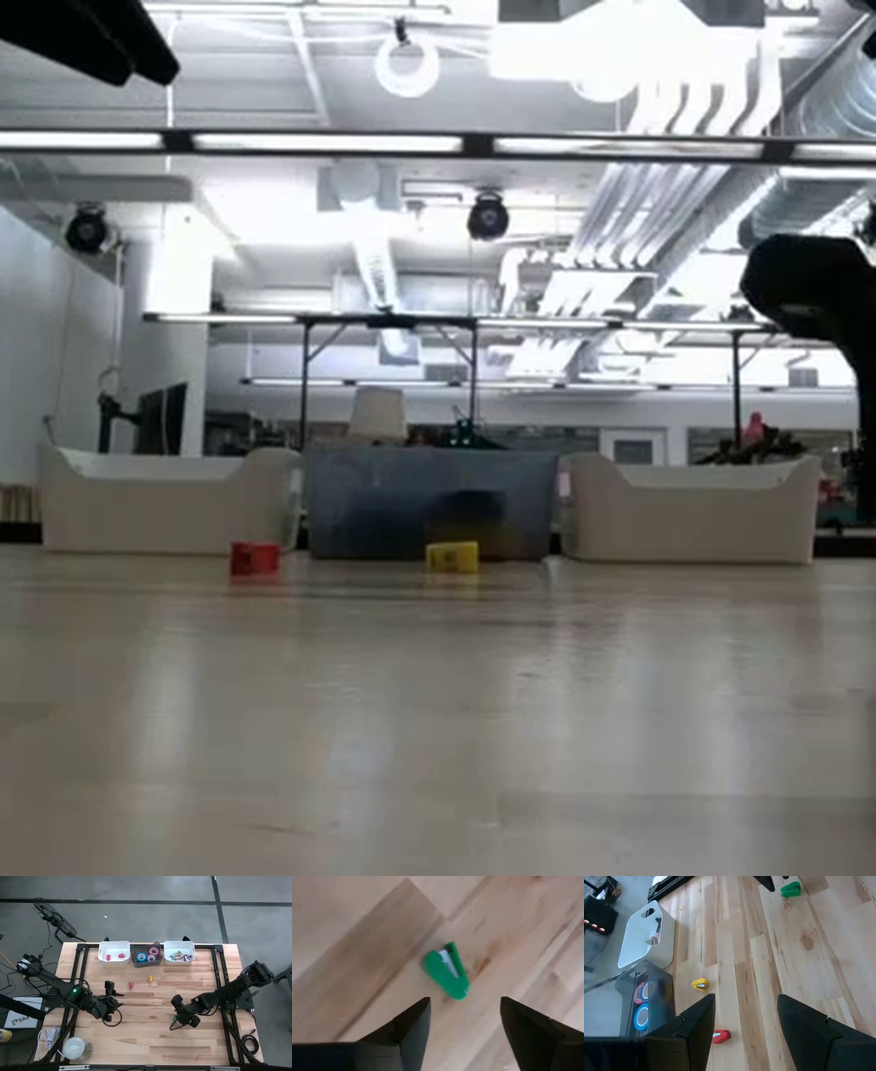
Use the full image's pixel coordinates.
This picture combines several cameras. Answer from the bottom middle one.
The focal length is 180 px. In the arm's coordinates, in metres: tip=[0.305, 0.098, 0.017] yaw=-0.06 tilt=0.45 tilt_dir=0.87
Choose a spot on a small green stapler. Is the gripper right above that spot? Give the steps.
Small green stapler: at (448, 976)
Where the gripper would land: (461, 1000)
Error right in the picture ≈ -0.010 m
Error up in the picture ≈ 0.016 m
Picture right, in the arm's axes = (cos(yaw), sin(yaw)) = (cos(-0.06), sin(-0.06)) = (0.998, -0.060)
Picture up, in the arm's axes = (-sin(yaw), cos(yaw)) = (0.060, 0.998)
Move = error right × picture right + error up × picture up = -0.010 × (0.998, -0.060) + 0.016 × (0.060, 0.998) = (-0.009, 0.017) m
Target = tip + move = (0.305, 0.098) + (-0.009, 0.017) = (0.296, 0.115) m
Length of the move = √((-0.009)² + 0.017²) = 0.019 m
Lined up (within 0.02 m)? 0.019 < 0.02, so yes
